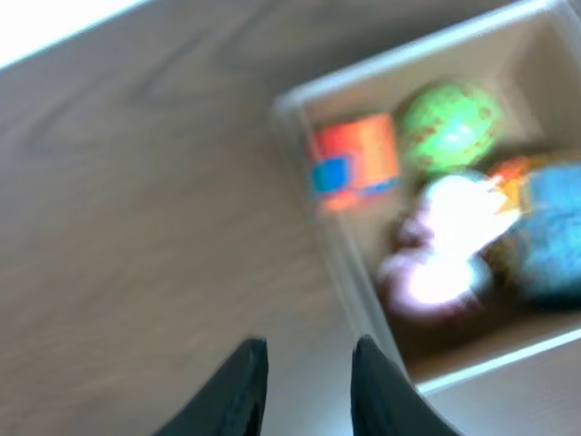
Along the tool axis, the green ball near (x=452, y=125) sits beyond the tool tip by 20 cm.
In the pointing direction, the distance still to close between the jaws and the orange block near (x=354, y=158) is 20 cm.
To aim the arm at the green ball near (x=452, y=125), jog it 10 cm to the right and 1 cm up.
Projected onto the approach axis, the distance from the fingertips to the blue toy near (x=567, y=230) comes to 14 cm.
Along the gripper's pointing direction, the container near (x=481, y=356) lies ahead of the fingertips by 10 cm.
The approach-axis offset between the TCP and the pink toy near (x=443, y=242) is 17 cm.
